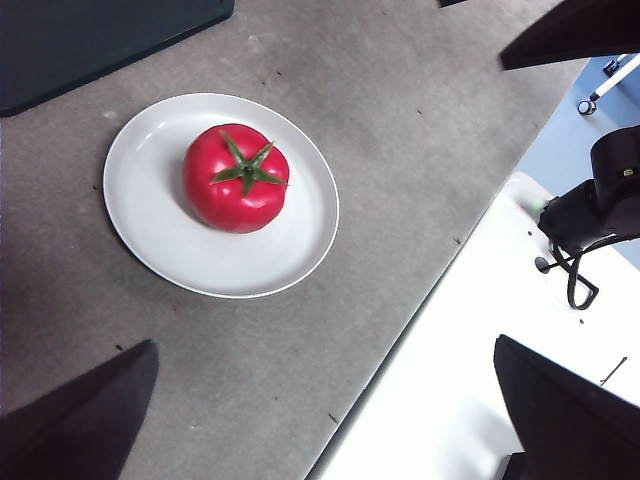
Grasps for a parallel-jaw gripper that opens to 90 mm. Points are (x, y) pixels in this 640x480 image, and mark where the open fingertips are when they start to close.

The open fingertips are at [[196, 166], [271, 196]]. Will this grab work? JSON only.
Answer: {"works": false, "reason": "too_narrow"}

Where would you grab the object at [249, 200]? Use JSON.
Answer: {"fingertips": [[177, 158], [288, 204]]}

